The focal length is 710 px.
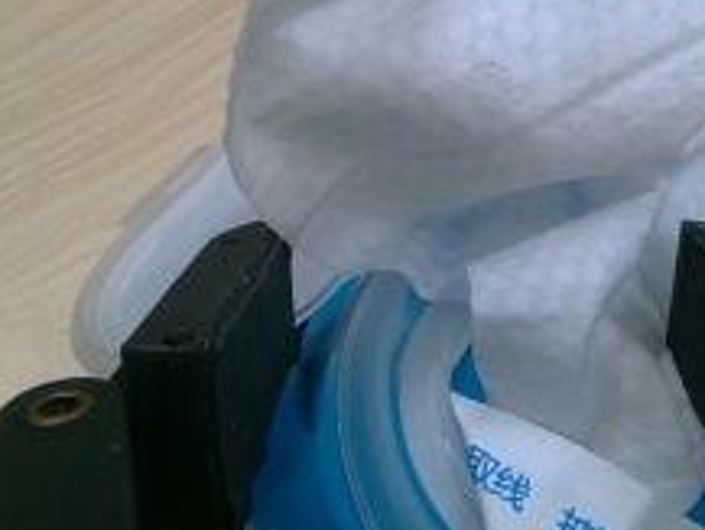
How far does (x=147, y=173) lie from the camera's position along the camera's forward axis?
0.694 feet

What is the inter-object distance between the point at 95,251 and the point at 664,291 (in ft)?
0.49

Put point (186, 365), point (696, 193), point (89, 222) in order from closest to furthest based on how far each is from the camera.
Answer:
point (186, 365), point (696, 193), point (89, 222)

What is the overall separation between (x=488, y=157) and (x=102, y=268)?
13.7 cm

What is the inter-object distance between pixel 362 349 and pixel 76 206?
0.14 m

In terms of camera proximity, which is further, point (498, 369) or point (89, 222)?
point (89, 222)

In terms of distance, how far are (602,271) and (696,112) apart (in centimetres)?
2.2

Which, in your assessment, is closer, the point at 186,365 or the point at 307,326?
the point at 186,365

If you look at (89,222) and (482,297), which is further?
(89,222)

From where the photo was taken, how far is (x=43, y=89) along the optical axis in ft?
0.75

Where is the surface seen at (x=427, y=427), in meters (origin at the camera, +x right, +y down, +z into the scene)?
(0.009, 0.020, 0.087)

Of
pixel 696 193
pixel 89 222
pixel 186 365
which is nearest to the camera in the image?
pixel 186 365

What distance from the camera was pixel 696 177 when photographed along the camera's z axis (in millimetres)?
91

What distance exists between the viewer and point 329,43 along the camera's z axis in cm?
8.3

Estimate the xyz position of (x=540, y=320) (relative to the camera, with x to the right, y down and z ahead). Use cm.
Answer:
(2.2, 0.7, 8.2)

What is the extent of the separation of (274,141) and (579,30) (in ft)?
0.13

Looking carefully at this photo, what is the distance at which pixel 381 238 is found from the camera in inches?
3.64

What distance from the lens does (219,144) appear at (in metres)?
0.21

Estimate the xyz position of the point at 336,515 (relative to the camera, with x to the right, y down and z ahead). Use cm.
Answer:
(-0.2, 3.2, 9.2)

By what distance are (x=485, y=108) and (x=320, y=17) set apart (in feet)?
0.08

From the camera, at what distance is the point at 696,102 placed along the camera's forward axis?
79 millimetres

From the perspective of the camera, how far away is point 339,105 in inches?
3.31

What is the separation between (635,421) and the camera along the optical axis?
0.09 m
